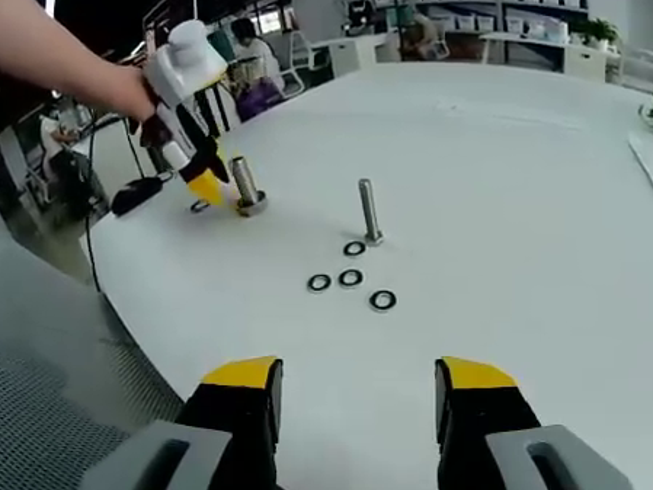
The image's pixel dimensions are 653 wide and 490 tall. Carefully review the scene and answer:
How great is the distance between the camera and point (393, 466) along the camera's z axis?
130 mm

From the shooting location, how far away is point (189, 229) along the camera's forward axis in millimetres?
367

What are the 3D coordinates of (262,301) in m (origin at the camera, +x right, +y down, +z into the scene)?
(-0.052, 0.047, 0.246)

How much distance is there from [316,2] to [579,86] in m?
5.301

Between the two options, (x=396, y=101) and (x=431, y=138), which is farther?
(x=396, y=101)

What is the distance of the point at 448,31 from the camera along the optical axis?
12.266 feet

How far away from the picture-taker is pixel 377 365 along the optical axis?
0.182m

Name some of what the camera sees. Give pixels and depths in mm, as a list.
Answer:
- table (544, 242): 217 mm

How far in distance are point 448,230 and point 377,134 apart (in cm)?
26.2

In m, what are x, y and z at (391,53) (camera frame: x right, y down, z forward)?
(0.791, -2.396, 3.247)

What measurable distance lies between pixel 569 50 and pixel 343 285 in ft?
9.386

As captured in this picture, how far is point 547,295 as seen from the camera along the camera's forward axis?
18.0 centimetres

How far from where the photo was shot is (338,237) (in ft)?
0.944

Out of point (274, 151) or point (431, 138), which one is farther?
point (274, 151)

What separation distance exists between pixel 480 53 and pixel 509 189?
489.5cm

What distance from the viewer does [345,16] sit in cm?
416.2

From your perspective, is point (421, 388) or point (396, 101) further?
point (396, 101)

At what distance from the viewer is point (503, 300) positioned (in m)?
0.191
